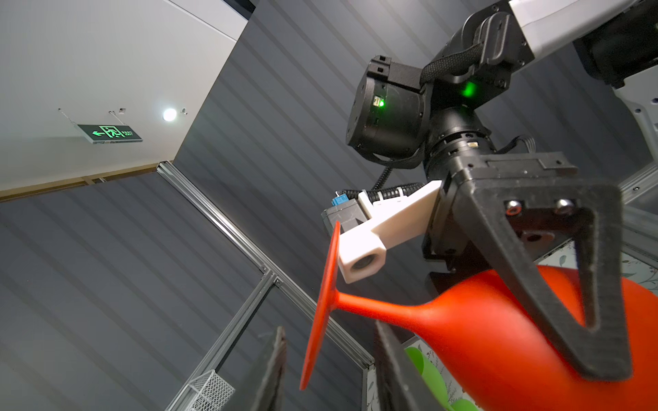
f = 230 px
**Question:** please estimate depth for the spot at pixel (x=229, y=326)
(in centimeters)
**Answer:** 58.1

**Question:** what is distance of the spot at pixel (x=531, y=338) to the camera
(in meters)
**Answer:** 0.092

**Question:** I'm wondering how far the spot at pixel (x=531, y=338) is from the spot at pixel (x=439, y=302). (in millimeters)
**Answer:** 36

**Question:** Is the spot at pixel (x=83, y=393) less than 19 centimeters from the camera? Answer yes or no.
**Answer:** No.

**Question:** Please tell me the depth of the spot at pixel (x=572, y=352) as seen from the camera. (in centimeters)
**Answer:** 8.1

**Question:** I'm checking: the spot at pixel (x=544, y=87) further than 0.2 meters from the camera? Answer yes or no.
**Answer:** Yes.

